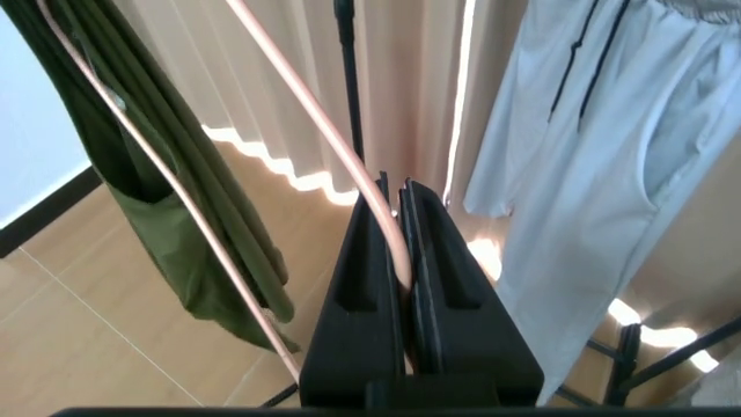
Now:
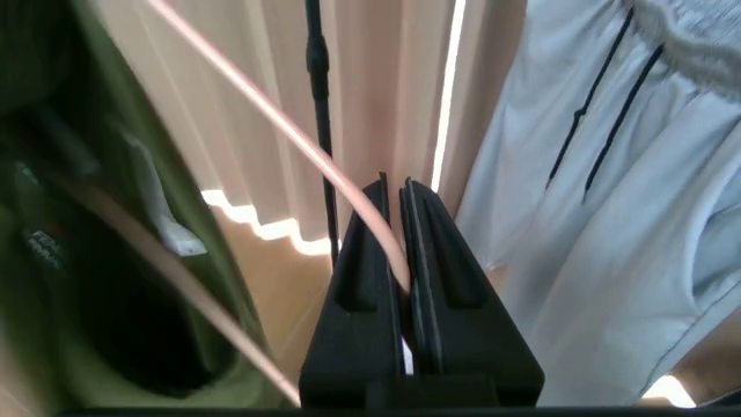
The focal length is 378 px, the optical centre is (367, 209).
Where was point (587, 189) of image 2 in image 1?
[581, 117]
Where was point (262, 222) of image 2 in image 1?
[297, 175]
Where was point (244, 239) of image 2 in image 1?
[281, 189]
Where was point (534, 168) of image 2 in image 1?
[541, 105]
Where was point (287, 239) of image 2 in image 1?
[320, 190]
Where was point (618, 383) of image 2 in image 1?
[597, 287]
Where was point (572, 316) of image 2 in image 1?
[561, 232]
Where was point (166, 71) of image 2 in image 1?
[208, 28]
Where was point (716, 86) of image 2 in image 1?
[677, 6]
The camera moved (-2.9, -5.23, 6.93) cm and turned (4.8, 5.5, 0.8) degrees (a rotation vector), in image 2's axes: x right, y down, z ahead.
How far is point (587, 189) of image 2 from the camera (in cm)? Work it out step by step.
In image 1: (581, 117)
Lens distortion: small
Corrected for the turn = (581, 117) rotated by (-4.8, -5.5, -0.8) degrees = (531, 151)
Shift in x = 531 - 587 = -56 px
Pixels from centre = 531 - 367 = 164 px
Depth = (focal length * move right - pixels from centre * move ahead) / shift = (378 * (-2.9) - 164 * 6.93) / (-56) = (-1096.2 - 1136.52) / (-56) = -2232.72 / (-56) = 39.9 cm
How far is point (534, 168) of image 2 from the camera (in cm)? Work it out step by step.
In image 1: (541, 105)
Lens distortion: small
Corrected for the turn = (541, 105) rotated by (-4.8, -5.5, -0.8) degrees = (495, 140)
Shift in x = 495 - 534 = -39 px
Pixels from centre = 495 - 367 = 128 px
Depth = (focal length * move right - pixels from centre * move ahead) / shift = (378 * (-2.9) - 128 * 6.93) / (-39) = (-1096.2 - 887.04) / (-39) = -1983.24 / (-39) = 50.9 cm
